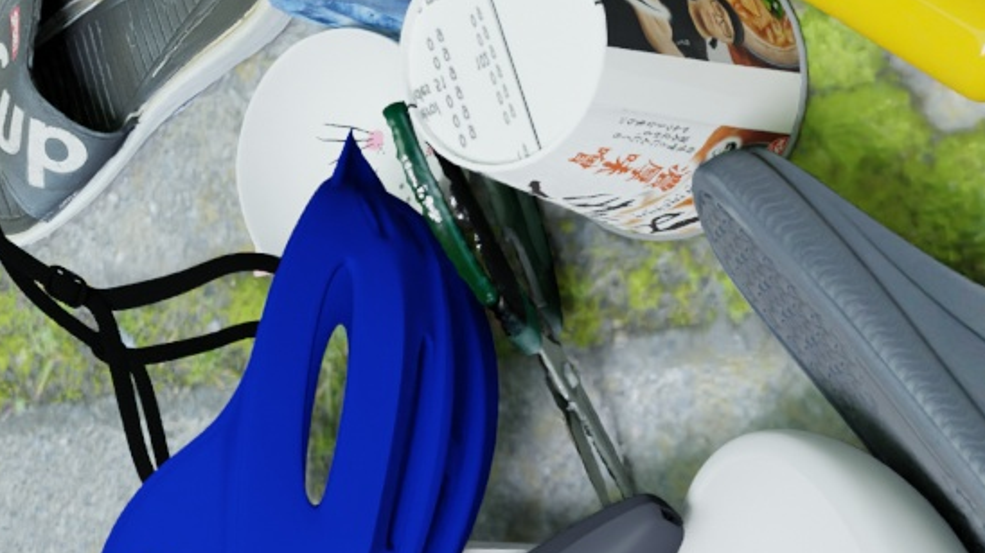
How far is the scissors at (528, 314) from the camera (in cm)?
66.4
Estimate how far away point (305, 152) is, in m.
0.70
